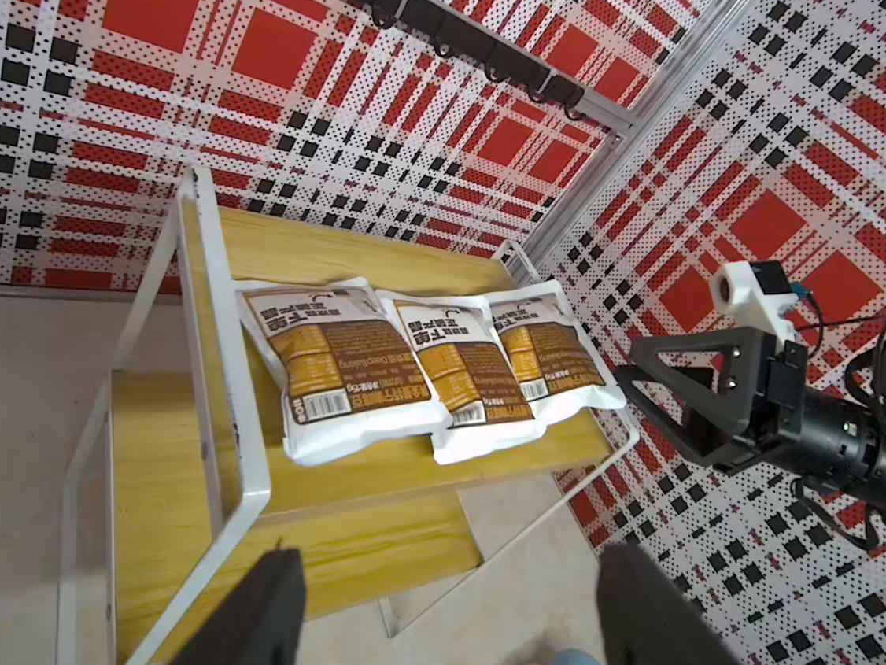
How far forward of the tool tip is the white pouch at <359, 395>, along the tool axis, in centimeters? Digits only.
14.9
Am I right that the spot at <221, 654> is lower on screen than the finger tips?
yes
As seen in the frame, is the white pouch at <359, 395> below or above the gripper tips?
above
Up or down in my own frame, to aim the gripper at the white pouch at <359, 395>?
down
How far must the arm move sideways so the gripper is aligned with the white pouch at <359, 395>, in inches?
1.7 left
